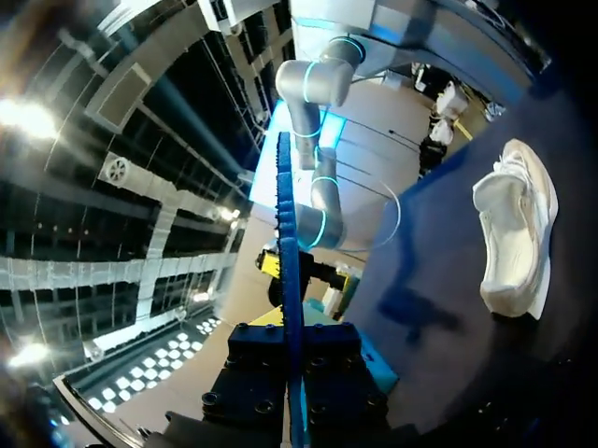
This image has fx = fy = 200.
depth of point (387, 77): 195 cm.
depth of point (192, 129): 425 cm.
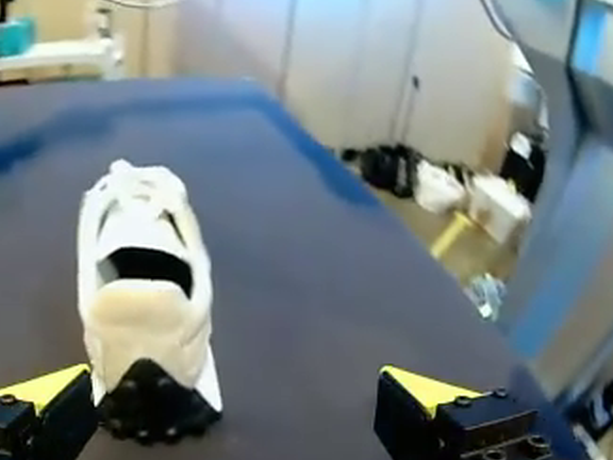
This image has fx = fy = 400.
depth of the shoe at (144, 298): 18 cm.
depth of point (513, 40): 55 cm.
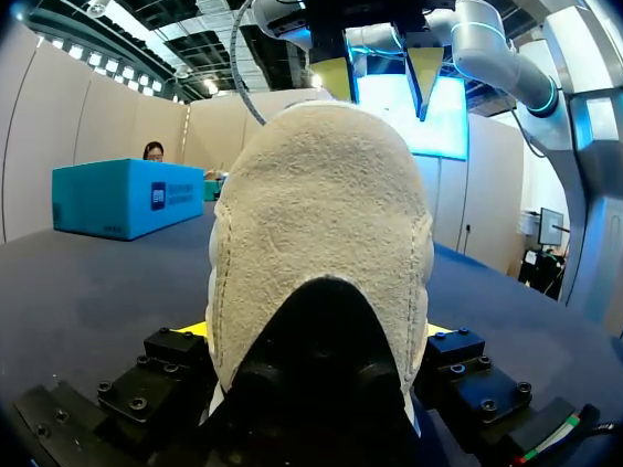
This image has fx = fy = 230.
depth of the shoe at (318, 234): 6 cm.
depth of point (486, 105): 259 cm.
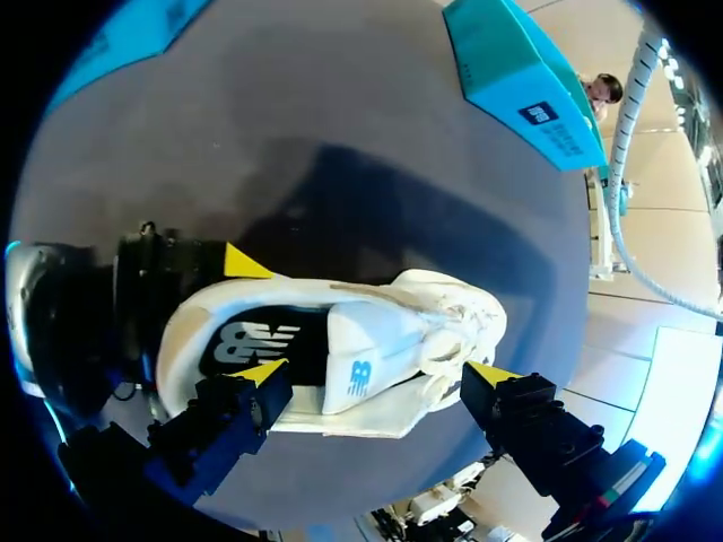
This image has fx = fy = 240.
depth of the white tongue at (368, 357): 11 cm.
depth of the dark insole at (243, 349): 13 cm.
